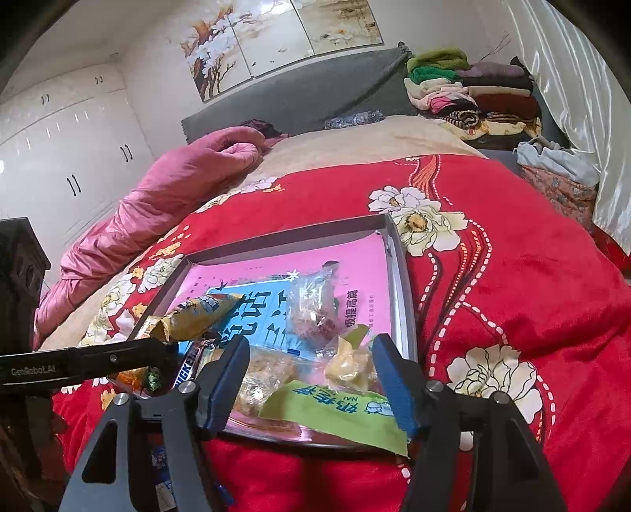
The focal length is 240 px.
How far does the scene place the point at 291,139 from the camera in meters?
1.554

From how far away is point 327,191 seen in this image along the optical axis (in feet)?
1.441

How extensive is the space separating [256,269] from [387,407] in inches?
9.16

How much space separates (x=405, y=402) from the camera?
7.2 cm

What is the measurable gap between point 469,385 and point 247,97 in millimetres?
2341

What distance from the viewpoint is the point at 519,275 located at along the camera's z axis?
146mm

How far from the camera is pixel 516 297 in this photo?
135 millimetres

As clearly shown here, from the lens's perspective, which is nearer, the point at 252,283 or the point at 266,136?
the point at 252,283

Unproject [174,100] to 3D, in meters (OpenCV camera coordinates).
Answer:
(-1.489, -1.893, 1.771)

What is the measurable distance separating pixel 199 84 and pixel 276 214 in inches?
96.74

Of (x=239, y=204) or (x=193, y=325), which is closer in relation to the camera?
(x=193, y=325)

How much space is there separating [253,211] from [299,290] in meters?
0.338

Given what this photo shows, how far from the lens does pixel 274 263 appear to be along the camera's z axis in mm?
294

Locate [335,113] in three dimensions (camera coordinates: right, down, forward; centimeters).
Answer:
(17.5, -125.8, 157.0)

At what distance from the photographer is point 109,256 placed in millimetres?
567

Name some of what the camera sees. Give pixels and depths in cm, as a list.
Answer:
- grey headboard (300, 99): 157.5 cm
- bed (493, 275): 15.6 cm

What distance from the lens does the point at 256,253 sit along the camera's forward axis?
316 millimetres

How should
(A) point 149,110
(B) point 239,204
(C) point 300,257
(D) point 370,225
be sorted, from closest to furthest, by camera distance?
(D) point 370,225, (C) point 300,257, (B) point 239,204, (A) point 149,110
